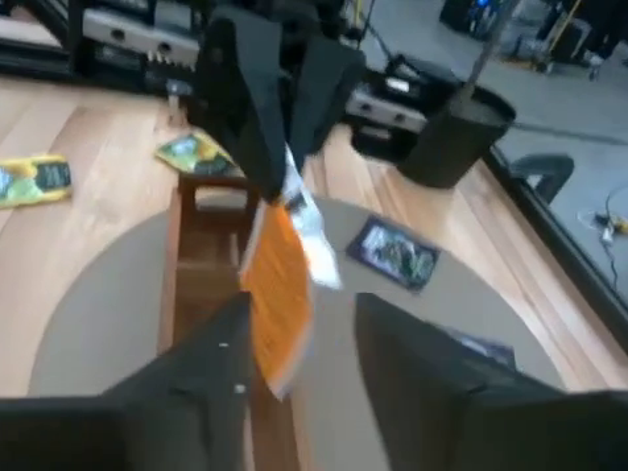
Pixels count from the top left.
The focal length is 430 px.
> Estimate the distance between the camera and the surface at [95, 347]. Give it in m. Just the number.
0.266
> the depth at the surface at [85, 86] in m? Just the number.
0.498
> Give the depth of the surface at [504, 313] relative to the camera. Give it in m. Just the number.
0.390
